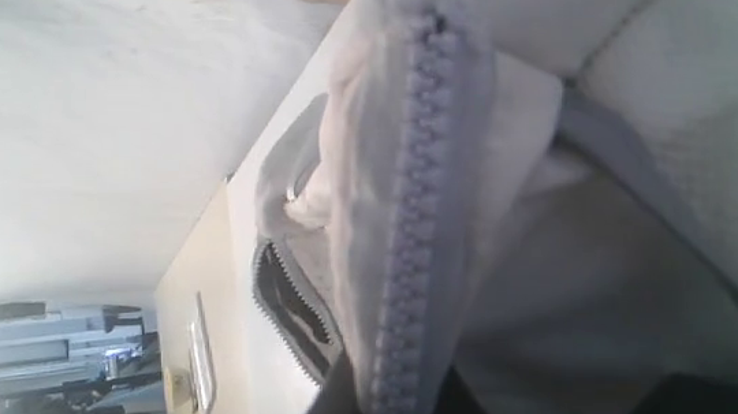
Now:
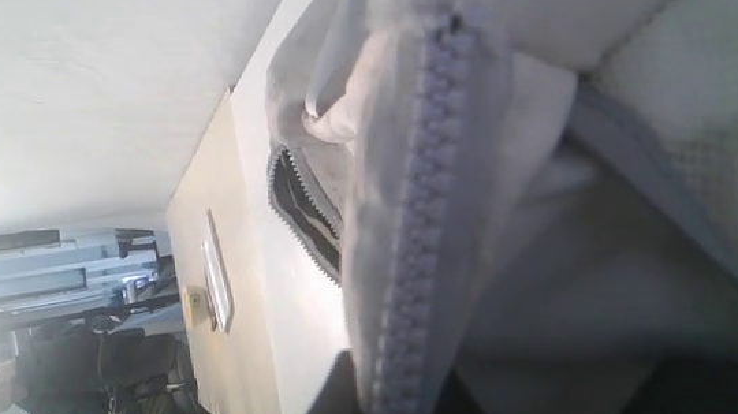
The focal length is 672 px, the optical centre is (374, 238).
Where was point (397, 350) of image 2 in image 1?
moved
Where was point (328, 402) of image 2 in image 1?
on the gripper
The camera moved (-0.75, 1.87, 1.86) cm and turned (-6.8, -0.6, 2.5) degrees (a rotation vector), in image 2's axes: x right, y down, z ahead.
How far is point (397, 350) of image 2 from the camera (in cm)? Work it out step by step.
Match in image 1: it moved, so can't triangulate
Depth ≈ 9.0 cm
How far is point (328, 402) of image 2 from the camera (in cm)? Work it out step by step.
Match in image 1: it moves with the camera, so can't triangulate
Depth ≈ 9.8 cm
